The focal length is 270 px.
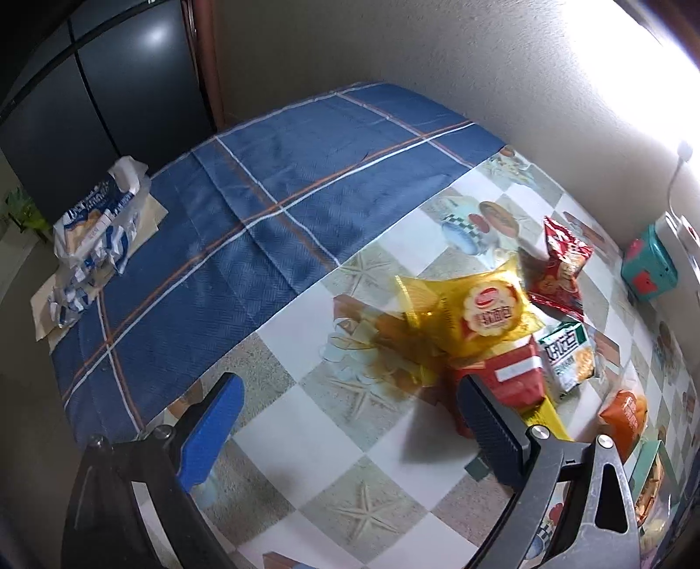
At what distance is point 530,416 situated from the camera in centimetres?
15.1

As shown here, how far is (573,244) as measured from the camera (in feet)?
0.655

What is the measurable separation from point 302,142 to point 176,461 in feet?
1.130

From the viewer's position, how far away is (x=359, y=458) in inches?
6.15

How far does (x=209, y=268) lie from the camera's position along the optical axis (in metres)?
0.211

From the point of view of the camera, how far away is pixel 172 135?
82.5 centimetres

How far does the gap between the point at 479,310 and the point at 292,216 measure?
0.179 metres

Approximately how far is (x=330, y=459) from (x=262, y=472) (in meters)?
0.047

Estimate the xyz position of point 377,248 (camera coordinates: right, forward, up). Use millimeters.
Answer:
(25, 226, 45)

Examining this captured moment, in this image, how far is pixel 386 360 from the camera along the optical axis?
185 millimetres

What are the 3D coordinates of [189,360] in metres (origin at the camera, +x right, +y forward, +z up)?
(-0.122, 0.177, -0.045)

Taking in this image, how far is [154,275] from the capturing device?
0.207 metres

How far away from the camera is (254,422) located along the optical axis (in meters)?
0.162

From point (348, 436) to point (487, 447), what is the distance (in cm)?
10.6

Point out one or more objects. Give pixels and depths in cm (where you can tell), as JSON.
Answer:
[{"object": "blue plaid cloth", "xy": [262, 210], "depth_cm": 24.0}, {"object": "orange bag", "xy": [623, 415]}, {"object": "crumpled blue-and-white wrapper", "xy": [96, 223]}, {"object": "red pack", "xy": [516, 376], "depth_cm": 14.4}]

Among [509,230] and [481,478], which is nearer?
[481,478]

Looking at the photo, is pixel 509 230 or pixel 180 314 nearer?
pixel 180 314

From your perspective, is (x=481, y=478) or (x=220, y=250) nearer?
(x=481, y=478)
